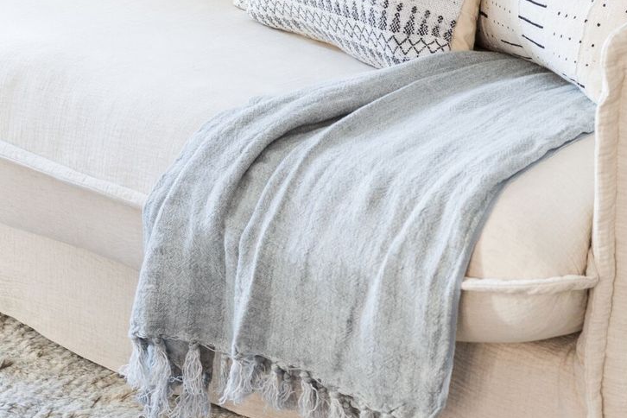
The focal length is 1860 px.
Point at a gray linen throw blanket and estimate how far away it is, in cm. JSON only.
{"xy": [336, 243], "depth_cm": 240.0}
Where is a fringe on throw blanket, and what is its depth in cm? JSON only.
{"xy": [261, 382], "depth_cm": 253.0}
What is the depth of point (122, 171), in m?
2.603
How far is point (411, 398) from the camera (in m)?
2.401
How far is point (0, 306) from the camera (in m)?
3.065
